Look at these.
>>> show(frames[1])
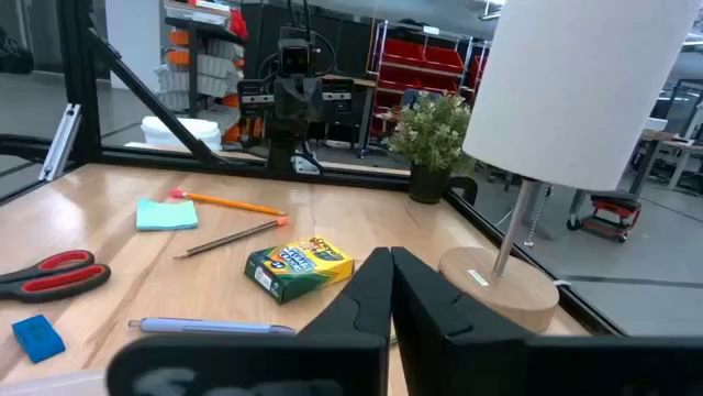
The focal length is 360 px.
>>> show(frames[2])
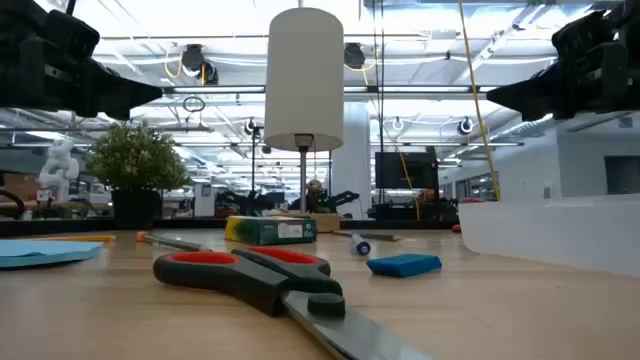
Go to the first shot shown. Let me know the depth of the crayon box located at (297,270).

0.386 m.

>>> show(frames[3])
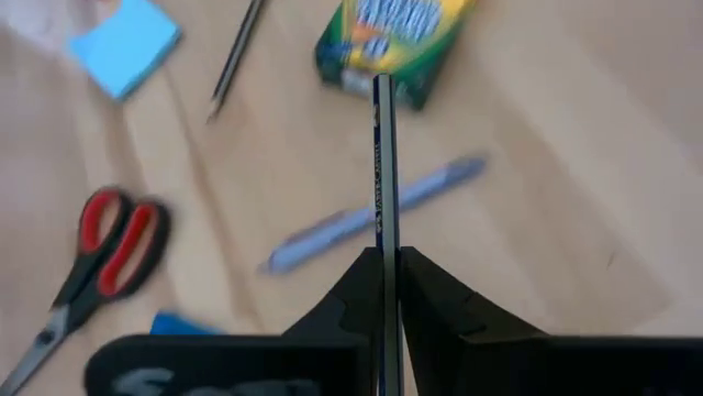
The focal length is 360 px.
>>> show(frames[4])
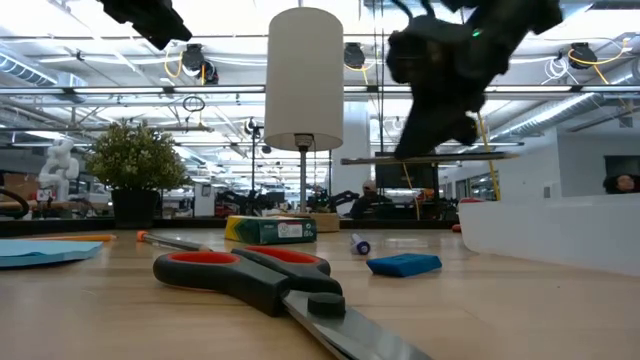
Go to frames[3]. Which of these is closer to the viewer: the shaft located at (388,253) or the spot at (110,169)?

The shaft located at (388,253).

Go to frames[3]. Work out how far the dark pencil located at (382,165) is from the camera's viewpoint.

0.110 m.

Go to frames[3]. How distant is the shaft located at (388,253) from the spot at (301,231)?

0.117 m.

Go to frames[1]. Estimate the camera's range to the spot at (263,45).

3.799 m.

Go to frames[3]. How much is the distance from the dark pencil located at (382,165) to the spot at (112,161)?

0.248 m.

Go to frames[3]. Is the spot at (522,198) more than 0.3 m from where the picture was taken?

No.

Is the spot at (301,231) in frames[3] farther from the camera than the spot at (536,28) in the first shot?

No.

